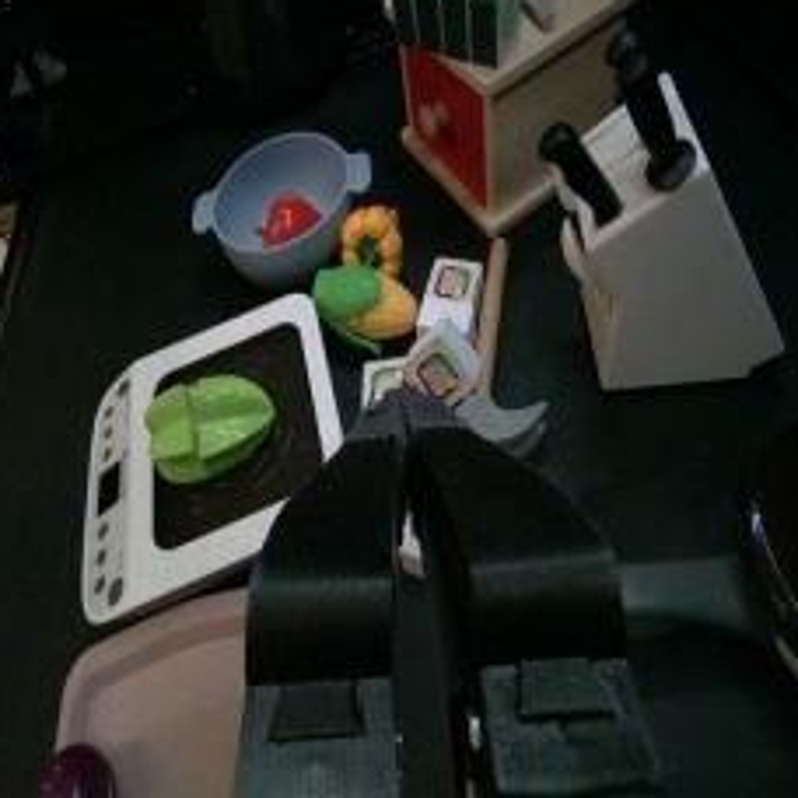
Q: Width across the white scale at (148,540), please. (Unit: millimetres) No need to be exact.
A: Probably around 184 mm.
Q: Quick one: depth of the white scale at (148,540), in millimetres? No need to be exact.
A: It's roughly 346 mm from the lens.
